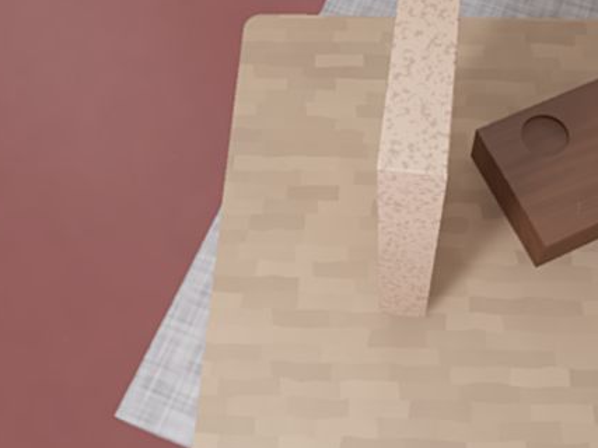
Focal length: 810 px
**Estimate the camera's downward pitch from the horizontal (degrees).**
67 deg

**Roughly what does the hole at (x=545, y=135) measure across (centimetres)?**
3.4 centimeters

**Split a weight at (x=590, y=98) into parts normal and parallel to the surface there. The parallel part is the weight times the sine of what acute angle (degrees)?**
0 deg

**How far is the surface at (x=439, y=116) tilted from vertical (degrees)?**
90 deg

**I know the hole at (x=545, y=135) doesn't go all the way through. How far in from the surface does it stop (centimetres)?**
0.5 centimeters

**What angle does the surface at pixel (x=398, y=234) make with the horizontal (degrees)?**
90 deg

